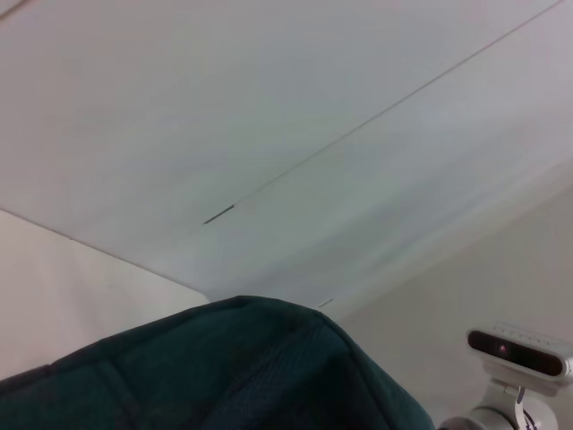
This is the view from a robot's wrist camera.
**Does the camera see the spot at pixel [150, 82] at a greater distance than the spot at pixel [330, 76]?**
no

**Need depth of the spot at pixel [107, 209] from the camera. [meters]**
0.545 m

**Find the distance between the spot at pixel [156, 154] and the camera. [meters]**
0.505 m

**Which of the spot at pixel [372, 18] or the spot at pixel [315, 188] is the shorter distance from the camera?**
the spot at pixel [372, 18]

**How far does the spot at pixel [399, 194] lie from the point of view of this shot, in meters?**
0.888 m

